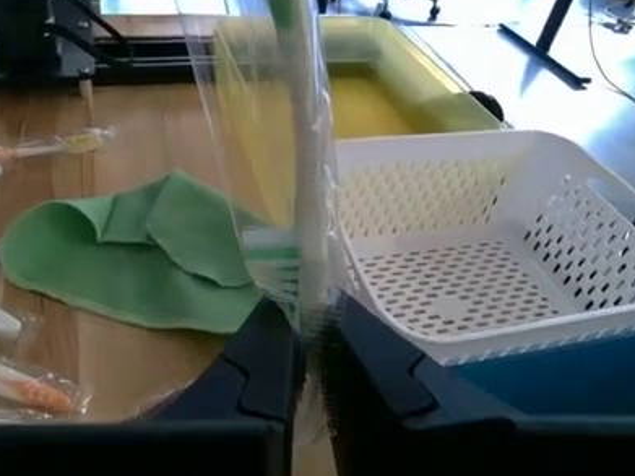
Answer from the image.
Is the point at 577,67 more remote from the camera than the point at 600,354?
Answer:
yes
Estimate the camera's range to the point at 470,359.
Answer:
237 millimeters
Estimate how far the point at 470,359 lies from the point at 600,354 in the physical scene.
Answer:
76 millimeters
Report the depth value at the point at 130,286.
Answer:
314 millimeters
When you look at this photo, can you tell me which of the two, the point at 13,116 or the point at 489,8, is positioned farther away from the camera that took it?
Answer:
the point at 489,8
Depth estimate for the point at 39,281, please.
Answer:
302 millimeters
